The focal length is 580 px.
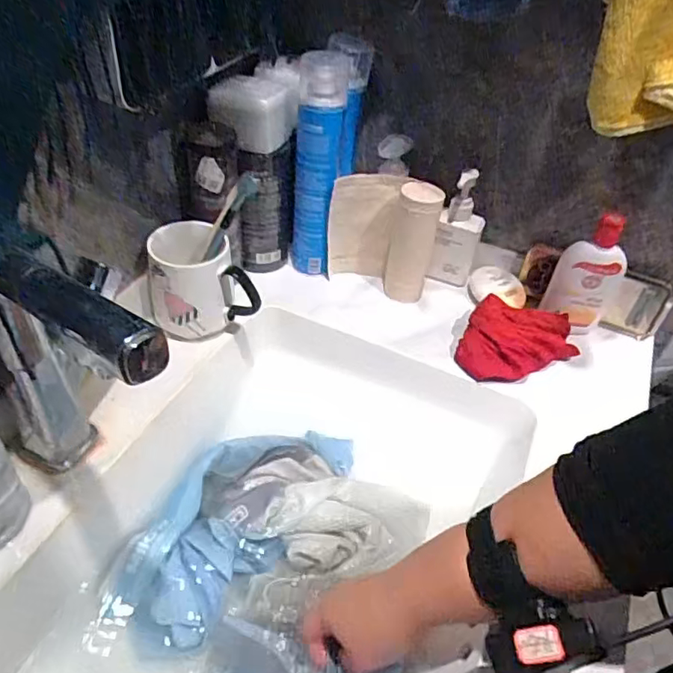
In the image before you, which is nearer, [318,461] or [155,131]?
[155,131]

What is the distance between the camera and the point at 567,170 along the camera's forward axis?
0.641 m

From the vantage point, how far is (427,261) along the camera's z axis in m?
0.728

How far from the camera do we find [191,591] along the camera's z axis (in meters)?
0.529

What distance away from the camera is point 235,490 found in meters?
0.592

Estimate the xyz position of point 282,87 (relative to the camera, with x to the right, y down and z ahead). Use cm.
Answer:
(-5.7, -26.4, 61.4)

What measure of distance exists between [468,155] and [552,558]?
0.479 meters

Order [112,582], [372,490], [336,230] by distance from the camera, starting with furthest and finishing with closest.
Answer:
[336,230] → [372,490] → [112,582]

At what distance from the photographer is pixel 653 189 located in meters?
0.616

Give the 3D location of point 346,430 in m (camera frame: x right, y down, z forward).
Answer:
(0.013, 0.118, 0.730)

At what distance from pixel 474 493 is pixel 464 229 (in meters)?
0.316

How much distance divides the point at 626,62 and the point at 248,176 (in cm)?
37.2

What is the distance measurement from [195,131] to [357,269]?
0.260 m

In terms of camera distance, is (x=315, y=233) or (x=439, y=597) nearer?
(x=439, y=597)

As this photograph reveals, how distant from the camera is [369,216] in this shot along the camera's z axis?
68.3 centimetres

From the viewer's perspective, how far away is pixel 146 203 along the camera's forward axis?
0.597 meters

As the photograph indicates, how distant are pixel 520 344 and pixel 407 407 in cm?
15.9

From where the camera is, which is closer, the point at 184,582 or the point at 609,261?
the point at 184,582

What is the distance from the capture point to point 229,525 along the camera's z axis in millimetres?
569

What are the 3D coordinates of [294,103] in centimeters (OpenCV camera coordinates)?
(-4.3, -24.3, 60.6)

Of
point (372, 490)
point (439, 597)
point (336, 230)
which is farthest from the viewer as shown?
point (336, 230)

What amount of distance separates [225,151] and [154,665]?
0.484 m

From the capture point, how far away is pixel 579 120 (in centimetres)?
60.9
